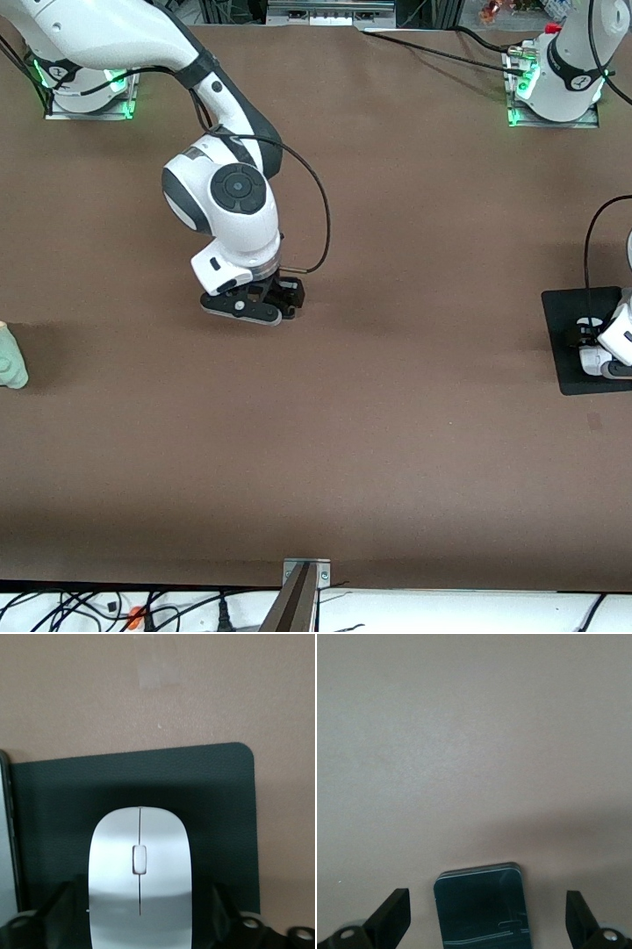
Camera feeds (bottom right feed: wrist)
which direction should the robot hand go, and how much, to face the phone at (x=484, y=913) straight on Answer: Jog 0.7 centimeters left and 3.6 centimeters down.
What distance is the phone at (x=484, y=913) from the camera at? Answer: About 21.2 centimeters from the camera.
